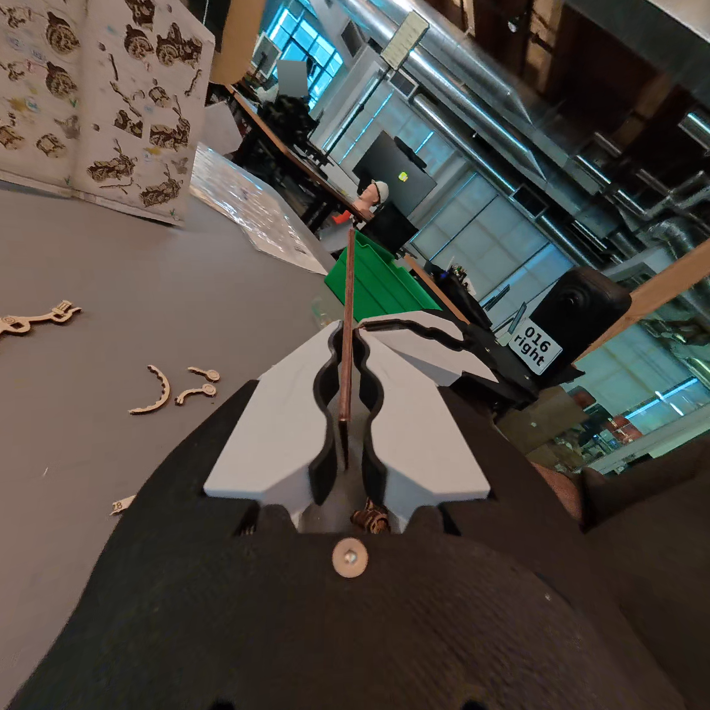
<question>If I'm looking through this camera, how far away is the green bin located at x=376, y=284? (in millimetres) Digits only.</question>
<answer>486</answer>
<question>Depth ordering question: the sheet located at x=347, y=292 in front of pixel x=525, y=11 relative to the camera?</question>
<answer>Yes</answer>
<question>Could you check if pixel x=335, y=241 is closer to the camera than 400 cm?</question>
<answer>Yes</answer>
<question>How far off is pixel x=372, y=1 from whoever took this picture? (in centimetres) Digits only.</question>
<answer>427.0</answer>
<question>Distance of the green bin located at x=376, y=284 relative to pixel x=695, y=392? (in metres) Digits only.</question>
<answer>6.174</answer>
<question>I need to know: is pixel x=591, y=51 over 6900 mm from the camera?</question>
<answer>No</answer>
